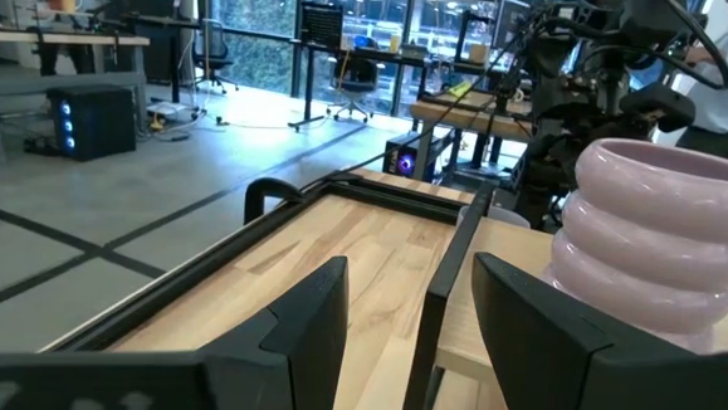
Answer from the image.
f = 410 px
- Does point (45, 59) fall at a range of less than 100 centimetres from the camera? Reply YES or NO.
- NO
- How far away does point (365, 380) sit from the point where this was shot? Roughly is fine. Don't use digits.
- thirty-seven centimetres
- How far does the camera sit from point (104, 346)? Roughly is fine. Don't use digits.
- thirty-seven centimetres
